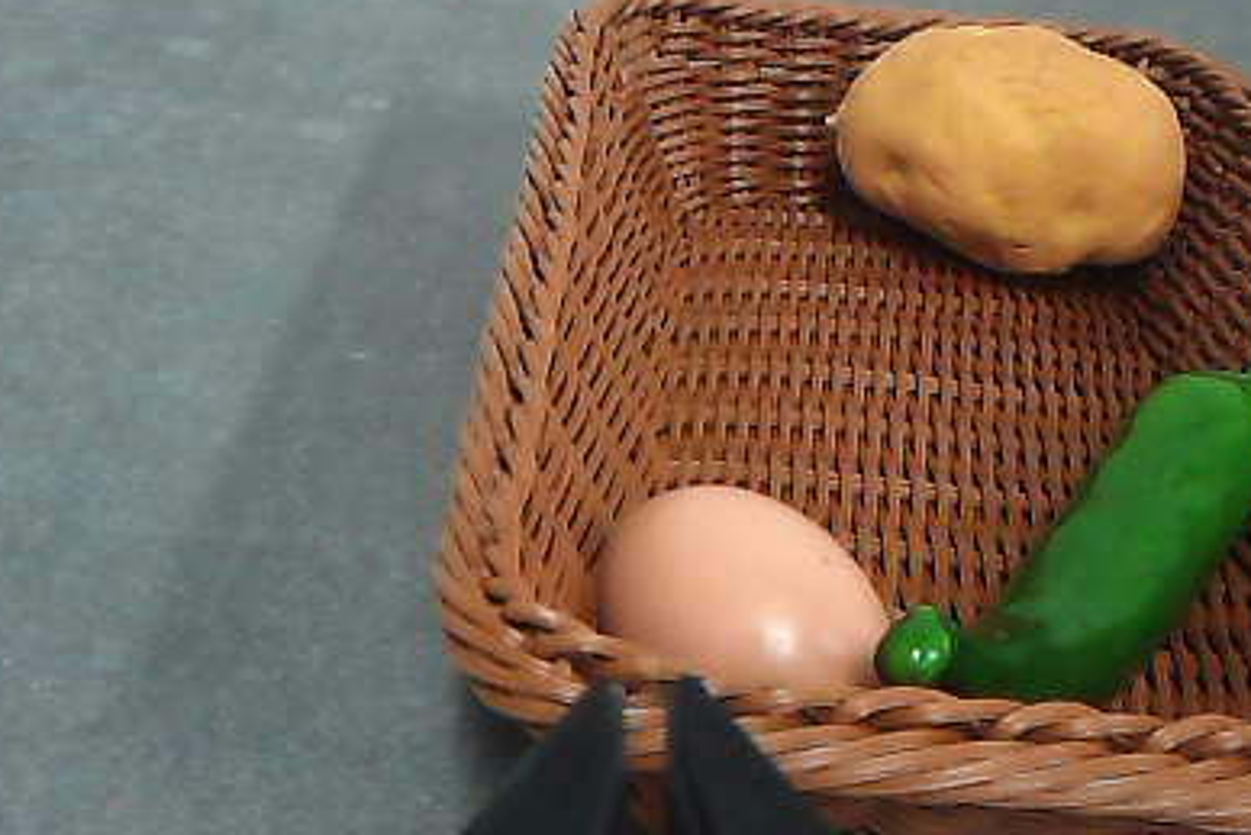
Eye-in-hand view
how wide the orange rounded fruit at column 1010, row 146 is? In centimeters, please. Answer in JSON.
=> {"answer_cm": 6.3}
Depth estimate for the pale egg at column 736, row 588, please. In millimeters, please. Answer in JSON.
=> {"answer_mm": 249}
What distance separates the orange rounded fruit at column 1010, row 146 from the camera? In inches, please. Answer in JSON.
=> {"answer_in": 14.7}
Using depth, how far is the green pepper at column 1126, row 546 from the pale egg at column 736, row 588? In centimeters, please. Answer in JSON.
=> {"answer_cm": 7.8}
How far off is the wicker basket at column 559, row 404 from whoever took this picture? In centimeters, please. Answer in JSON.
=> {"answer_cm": 27.1}
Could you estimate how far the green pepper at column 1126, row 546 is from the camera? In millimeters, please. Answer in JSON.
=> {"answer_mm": 274}
